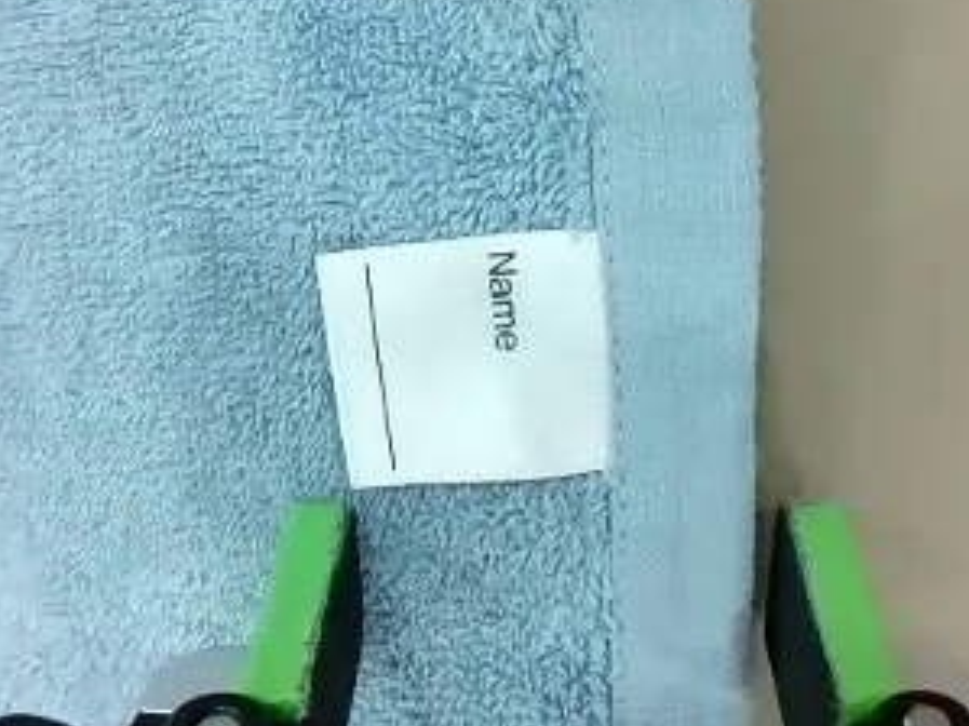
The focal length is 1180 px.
From the image, the width of the white tag at [465, 361] is estimated at 3.4 centimetres.
The camera depth at the white tag at [465, 361] is 14.0 centimetres.
